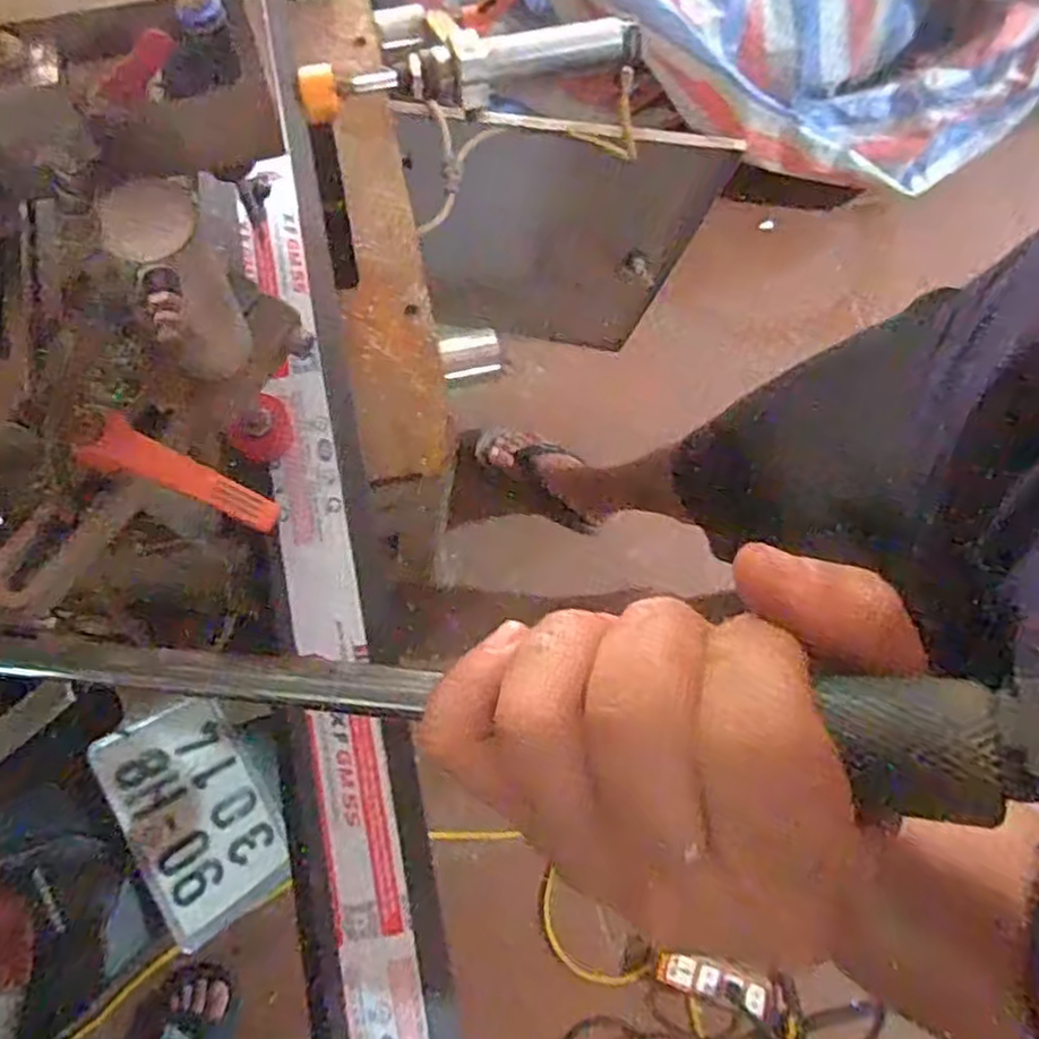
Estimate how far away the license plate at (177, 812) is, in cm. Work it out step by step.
Edge pixels: (153, 705), (249, 912)
True size: about 21.6 cm
Size in the image = sqrt((249 - 153)^2 + (912 - 705)^2) = 228 px
Focal length: about 770 px
Depth = focal length * true size / size in the image = 770 * 21.6 / 228 = 72.9 cm
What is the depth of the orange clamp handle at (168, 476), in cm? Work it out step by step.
Edge pixels: (81, 439), (280, 514)
True size: about 8.7 cm
Size in the image = sqrt((280 - 81)^2 + (514 - 439)^2) = 213 px
Depth = focal length * true size / size in the image = 770 * 8.7 / 213 = 31.5 cm
